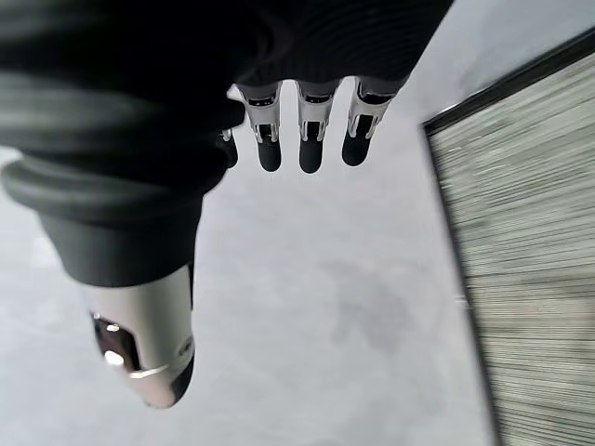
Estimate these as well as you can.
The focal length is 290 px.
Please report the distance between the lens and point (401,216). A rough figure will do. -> Point (401,216) sits about 70cm away.
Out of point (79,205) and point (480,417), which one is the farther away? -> Point (480,417), it's more distant.
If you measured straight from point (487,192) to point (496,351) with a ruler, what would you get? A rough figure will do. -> approx 37cm
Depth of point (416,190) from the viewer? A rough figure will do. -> Roughly 76cm.
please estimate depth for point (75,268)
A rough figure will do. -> About 8cm from the camera.
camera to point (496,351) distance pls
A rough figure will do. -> Its depth is about 66cm.
